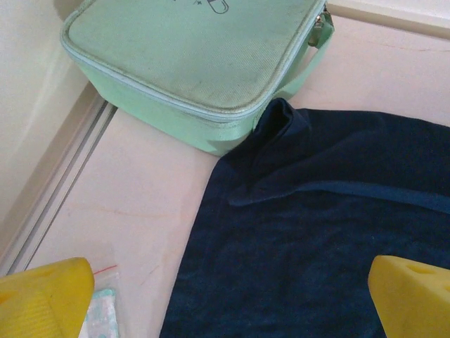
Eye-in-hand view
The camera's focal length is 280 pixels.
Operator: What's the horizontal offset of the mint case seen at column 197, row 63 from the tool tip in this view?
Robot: left: 1.1 inches
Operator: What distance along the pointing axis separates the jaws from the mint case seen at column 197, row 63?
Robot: 8.0 inches
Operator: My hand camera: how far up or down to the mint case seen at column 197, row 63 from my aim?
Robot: up: 1.9 inches
